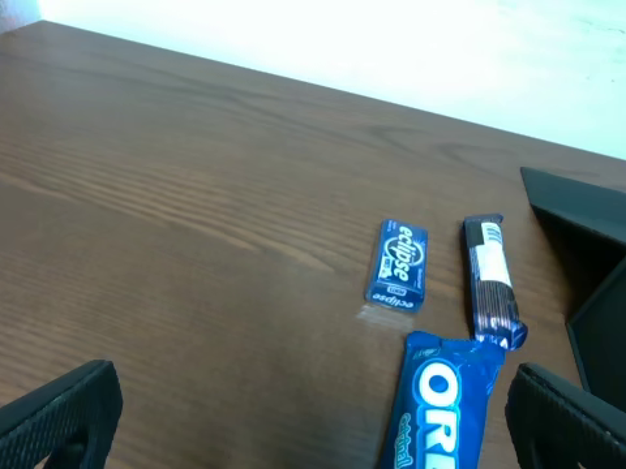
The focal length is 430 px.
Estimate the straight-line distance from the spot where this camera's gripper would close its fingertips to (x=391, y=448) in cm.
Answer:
14.4

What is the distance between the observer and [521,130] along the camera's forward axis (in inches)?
24.15

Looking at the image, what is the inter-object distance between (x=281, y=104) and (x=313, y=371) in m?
0.366

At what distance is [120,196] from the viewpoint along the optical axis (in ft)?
1.162

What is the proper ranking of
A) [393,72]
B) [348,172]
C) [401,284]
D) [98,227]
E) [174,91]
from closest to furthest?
1. [401,284]
2. [98,227]
3. [348,172]
4. [174,91]
5. [393,72]

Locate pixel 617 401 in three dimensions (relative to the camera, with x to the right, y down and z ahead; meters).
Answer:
(0.190, 0.105, 0.262)

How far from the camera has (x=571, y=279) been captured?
364 millimetres

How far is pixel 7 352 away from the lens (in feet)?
0.782

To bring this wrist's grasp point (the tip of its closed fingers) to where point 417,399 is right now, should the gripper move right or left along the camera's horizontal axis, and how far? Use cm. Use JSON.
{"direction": "right", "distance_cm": 5.6}

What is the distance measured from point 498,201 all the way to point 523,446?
0.389m

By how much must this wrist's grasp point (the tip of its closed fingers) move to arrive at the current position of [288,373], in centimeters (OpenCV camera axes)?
(-1.3, 5.0, 16.2)

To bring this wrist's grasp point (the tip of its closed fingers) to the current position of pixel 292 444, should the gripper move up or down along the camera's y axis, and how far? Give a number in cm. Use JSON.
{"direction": "down", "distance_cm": 7.9}

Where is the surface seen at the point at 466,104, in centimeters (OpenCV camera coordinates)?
(21.9, -18.5, 60.5)

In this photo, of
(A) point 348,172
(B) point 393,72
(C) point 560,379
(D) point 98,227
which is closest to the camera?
(C) point 560,379

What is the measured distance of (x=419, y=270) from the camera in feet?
1.017

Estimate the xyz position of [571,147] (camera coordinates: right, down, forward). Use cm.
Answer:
(35.1, -11.8, 57.2)

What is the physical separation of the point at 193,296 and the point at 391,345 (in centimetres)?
13.8

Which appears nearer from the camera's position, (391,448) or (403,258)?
(391,448)

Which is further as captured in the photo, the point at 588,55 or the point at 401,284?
the point at 588,55

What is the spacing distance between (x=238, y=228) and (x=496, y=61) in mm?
441

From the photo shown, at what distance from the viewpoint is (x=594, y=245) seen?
40.5 cm

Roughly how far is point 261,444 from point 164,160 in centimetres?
27.8

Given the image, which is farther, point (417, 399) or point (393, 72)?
point (393, 72)

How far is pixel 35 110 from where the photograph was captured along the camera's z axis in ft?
1.423

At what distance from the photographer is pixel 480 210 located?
0.422 metres

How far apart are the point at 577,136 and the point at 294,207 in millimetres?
469

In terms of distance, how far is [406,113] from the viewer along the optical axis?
56.7 centimetres
